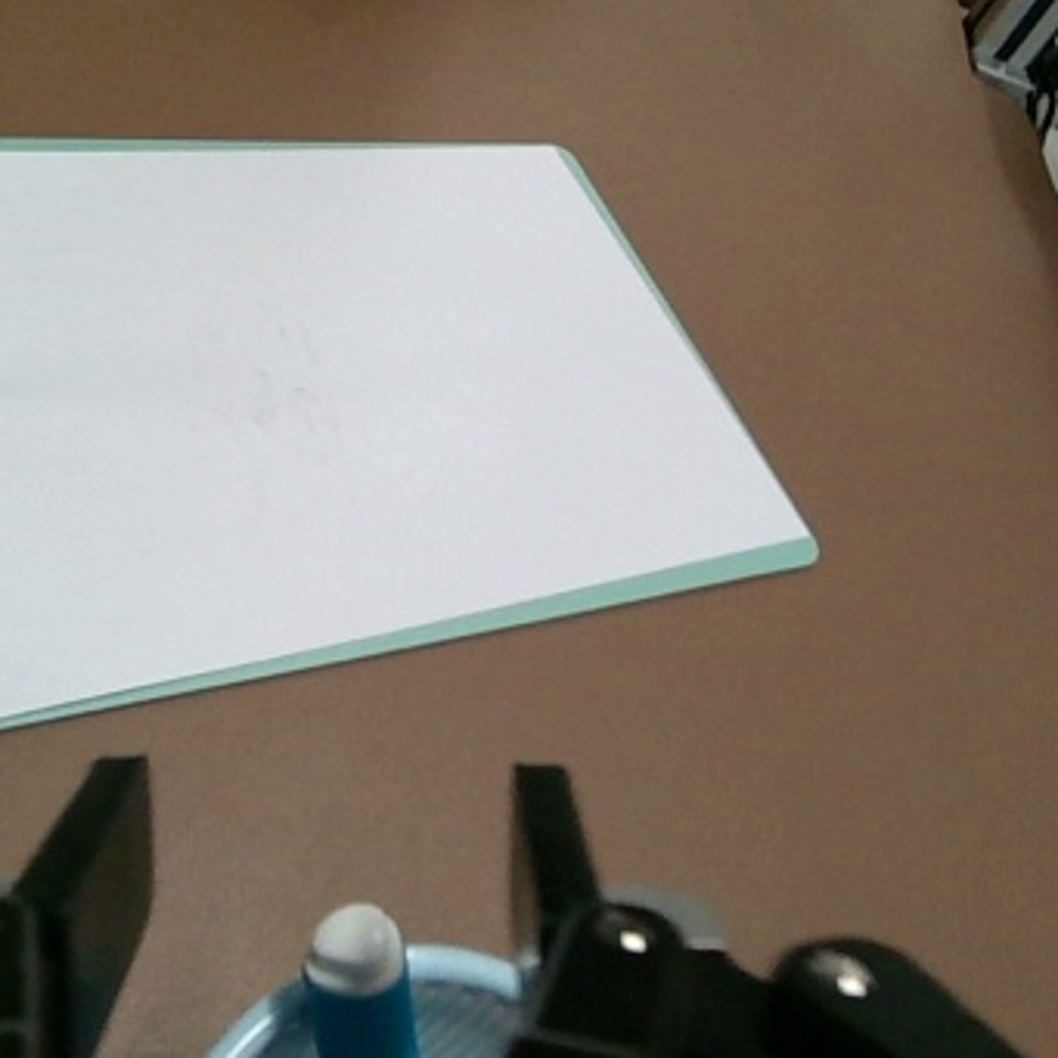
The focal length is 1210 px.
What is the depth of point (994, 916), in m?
0.349
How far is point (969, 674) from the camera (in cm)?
41.0
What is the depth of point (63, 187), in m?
0.423
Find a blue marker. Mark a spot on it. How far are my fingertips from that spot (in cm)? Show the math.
Where the fingertips would meet: pixel (338, 830), depth ≈ 16.4 cm
Blue marker: pixel (358, 969), depth ≈ 15.4 cm
Forward = object depth − fingertip depth = 15.4 − 16.4 = -1.0 cm
Right of the fingertips ≈ 0.3 cm
Down from the fingertips ≈ 1.5 cm
Straight-line distance = √(forward² + right² + down²) = √((-1.0)² + 0.3² + 1.5²) = 1.8 cm
